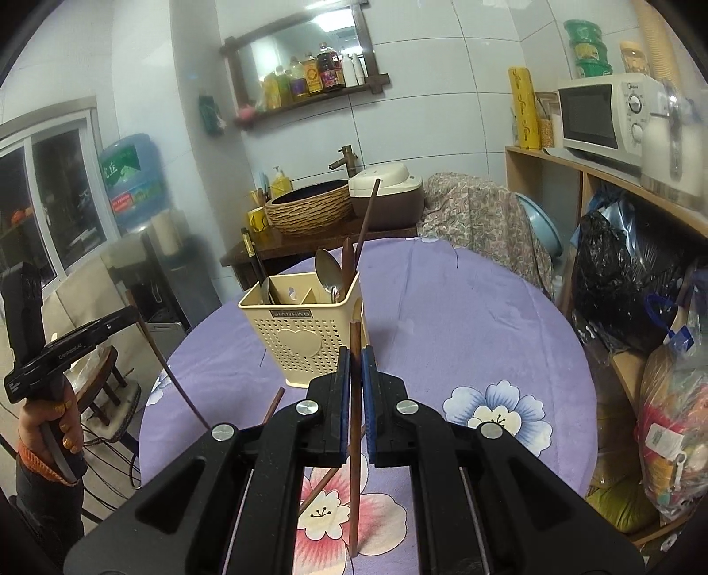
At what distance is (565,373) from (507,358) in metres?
0.091

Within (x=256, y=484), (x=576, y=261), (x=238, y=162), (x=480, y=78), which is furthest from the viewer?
(x=238, y=162)

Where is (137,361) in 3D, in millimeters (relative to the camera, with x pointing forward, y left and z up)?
(949, 1031, -359)

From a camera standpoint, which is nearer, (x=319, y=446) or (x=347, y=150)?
(x=319, y=446)

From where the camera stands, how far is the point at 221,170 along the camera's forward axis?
103.5 centimetres

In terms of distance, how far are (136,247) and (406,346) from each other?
3.355 feet

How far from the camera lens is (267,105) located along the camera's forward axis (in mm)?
1004

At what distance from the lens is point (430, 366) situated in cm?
35.7

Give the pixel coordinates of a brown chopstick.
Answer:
[354,486]

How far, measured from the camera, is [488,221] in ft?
2.547

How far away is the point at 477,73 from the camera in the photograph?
0.848m

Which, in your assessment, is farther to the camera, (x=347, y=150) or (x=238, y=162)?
(x=238, y=162)

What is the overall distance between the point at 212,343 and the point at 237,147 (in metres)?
1.076

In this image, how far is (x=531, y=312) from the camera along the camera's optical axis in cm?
38.2

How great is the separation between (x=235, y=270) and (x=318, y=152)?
668mm

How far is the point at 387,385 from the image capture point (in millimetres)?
90

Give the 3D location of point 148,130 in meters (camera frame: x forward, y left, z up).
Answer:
(0.797, 0.920, 0.690)

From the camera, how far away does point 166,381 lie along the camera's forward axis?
42.3cm
